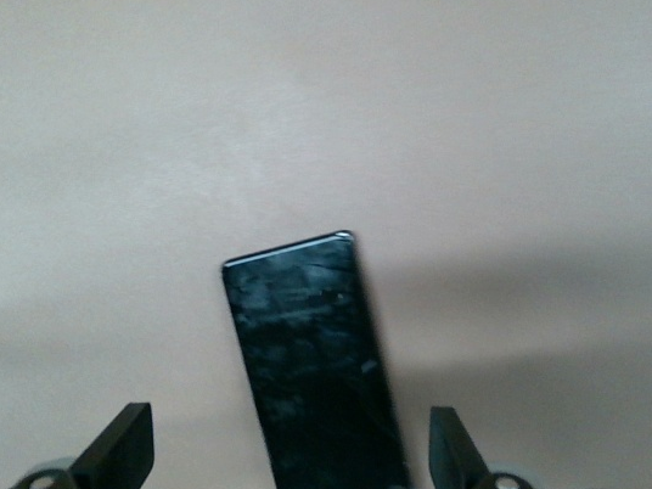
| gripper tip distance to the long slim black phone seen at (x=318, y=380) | 8.8 centimetres |
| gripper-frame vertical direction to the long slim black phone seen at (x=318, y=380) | down |
